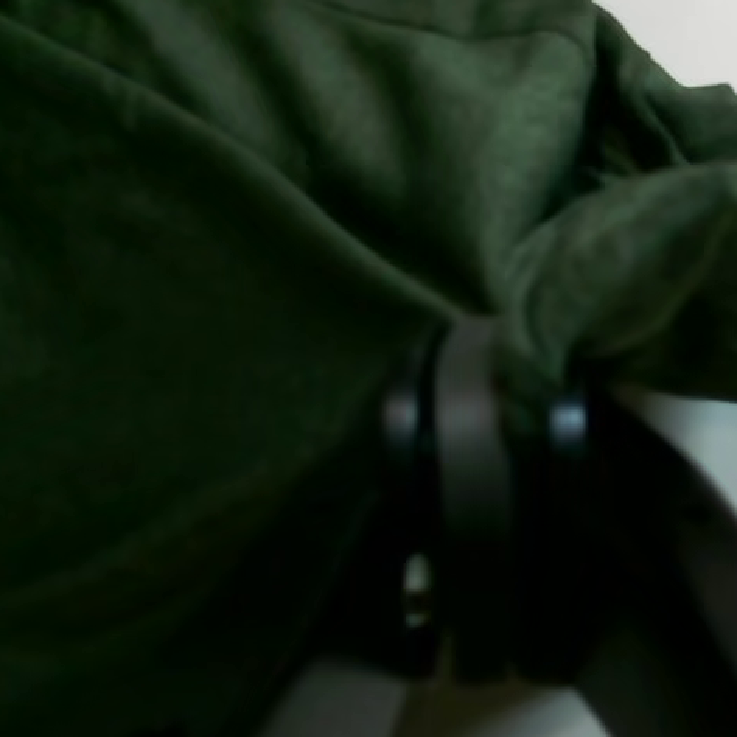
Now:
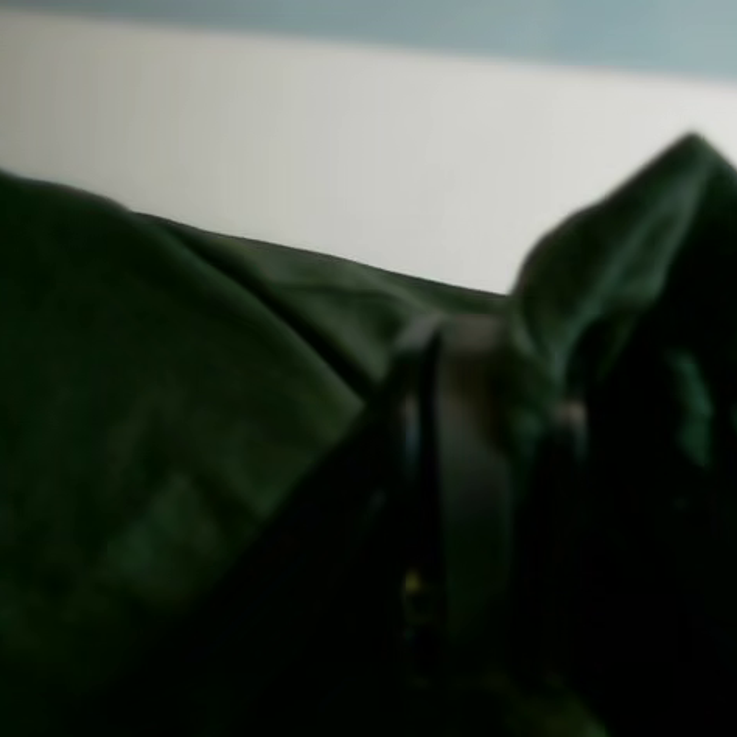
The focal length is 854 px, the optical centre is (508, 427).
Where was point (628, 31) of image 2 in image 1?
out of view
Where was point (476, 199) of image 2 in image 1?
out of view
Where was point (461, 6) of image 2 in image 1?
out of view
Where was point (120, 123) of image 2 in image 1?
out of view
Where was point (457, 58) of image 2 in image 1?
out of view
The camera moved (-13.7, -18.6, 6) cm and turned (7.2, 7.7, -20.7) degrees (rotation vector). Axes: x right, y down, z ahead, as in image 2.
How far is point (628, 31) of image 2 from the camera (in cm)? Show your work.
Same point in image 1: out of view, so can't triangulate
Estimated depth ≈ 31.9 cm
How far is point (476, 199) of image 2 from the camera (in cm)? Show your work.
Same point in image 1: out of view, so can't triangulate
Estimated depth ≈ 30.0 cm
